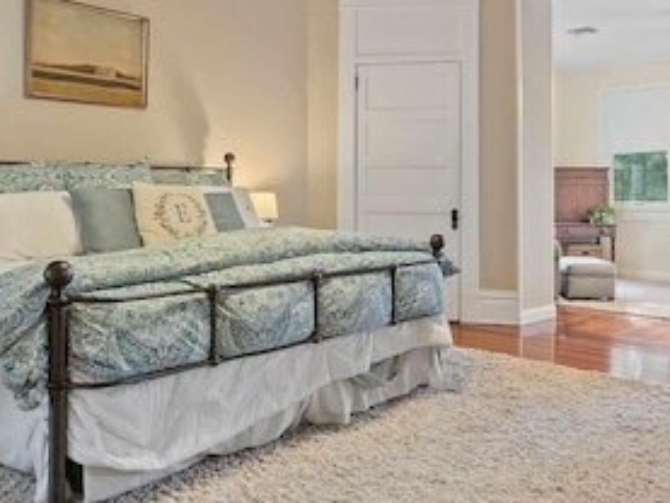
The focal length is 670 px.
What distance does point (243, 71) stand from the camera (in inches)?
205

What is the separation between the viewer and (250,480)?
8.29 ft

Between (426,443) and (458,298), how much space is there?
2823 mm

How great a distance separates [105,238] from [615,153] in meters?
7.55

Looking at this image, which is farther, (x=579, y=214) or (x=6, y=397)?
(x=579, y=214)

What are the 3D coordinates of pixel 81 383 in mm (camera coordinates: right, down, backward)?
(-782, 401, -2183)

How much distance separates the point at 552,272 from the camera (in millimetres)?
5806

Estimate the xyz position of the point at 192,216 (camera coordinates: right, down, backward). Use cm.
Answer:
(-81, -22, -394)

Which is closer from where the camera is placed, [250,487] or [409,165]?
[250,487]

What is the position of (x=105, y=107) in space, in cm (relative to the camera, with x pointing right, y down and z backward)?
(-149, -96, -446)

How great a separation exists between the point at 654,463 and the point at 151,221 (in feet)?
9.00

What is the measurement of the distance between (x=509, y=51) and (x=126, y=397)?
13.7 feet

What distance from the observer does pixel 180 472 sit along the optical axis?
2587mm

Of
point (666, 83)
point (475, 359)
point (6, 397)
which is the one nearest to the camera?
point (6, 397)

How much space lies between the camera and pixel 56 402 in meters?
2.17

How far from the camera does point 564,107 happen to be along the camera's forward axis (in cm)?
947

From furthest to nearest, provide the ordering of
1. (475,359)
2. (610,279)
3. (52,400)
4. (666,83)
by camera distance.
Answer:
1. (666,83)
2. (610,279)
3. (475,359)
4. (52,400)

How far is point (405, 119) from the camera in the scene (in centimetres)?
555

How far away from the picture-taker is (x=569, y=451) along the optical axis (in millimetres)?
2720

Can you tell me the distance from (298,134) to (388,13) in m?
1.26

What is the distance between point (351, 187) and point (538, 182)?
1571 millimetres

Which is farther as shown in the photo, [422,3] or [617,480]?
[422,3]

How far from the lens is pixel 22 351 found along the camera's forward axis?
6.94ft
